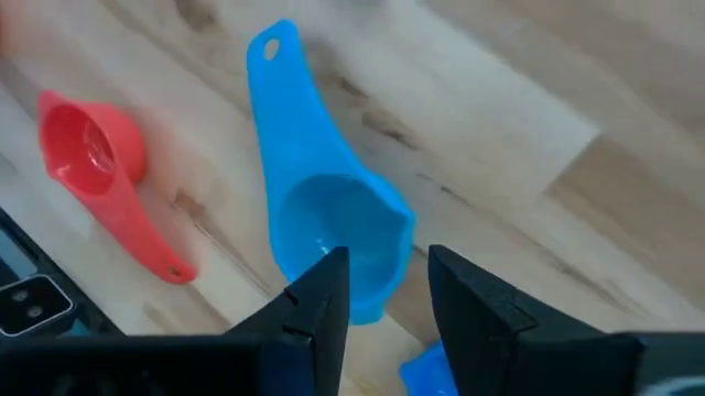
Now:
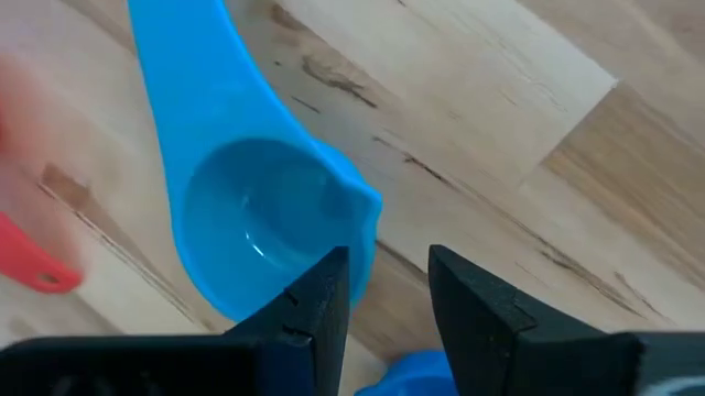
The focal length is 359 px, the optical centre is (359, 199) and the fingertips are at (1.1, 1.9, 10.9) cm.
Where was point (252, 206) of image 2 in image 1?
[325, 221]
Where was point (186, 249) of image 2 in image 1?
[280, 250]
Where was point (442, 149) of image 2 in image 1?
[466, 180]
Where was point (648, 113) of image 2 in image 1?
[626, 156]
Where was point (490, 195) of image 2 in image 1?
[506, 216]
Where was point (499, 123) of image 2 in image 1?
[510, 162]
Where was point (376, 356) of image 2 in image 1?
[417, 340]
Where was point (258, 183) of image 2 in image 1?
[330, 205]
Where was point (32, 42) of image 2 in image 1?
[174, 104]
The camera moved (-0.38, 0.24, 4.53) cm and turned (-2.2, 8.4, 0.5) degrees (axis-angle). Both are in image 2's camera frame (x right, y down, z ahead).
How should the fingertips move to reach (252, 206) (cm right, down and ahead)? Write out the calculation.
In image 1: (325, 221)
Lens distortion: small
With the camera's turn undone = (325, 221) rotated by (2.2, -8.4, -0.5) degrees = (271, 208)
Disparity in x = 271 - 252 = 19 px
Pixels from centre = 271 - 359 = -88 px
Depth = (focal length · move right - pixels from centre · move ahead) / disparity = (359 · (-0.38) - (-88) · 4.53) / 19 = (-136.42 - (-398.64)) / 19 = 262.22 / 19 = 13.8 cm
Right of the camera = (x - centre x) · depth / focal length = (252 - 359) · 13.8 / 359 = -4.1 cm
Down from the camera = (y - centre y) · depth / focal length = (206 - 199) · 13.8 / 359 = 0.3 cm
Offset = (right, down, depth) - fingertips = (-4.1, 0.3, 13.8) - (1.1, 1.9, 10.9) = (-5.2, -1.6, 2.9) cm
Between the fingers? no
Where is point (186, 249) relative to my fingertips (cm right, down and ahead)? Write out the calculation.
In image 1: (280, 250)
Lens distortion: small
With the camera's turn undone = (280, 250) rotated by (2.2, -8.4, -0.5) degrees = (224, 239)
Disparity in x = 224 - 186 = 38 px
Pixels from centre = 224 - 359 = -135 px
Depth = (focal length · move right - pixels from centre · move ahead) / disparity = (359 · (-0.38) - (-135) · 4.53) / 38 = (-136.42 - (-611.55)) / 38 = 475.13 / 38 = 12.5 cm
Right of the camera = (x - centre x) · depth / focal length = (186 - 359) · 12.5 / 359 = -6.0 cm
Down from the camera = (y - centre y) · depth / focal length = (249 - 199) · 12.5 / 359 = 1.7 cm
Offset = (right, down, depth) - fingertips = (-6.0, 1.7, 12.5) - (1.1, 1.9, 10.9) = (-7.1, -0.2, 1.6) cm
Between the fingers? no
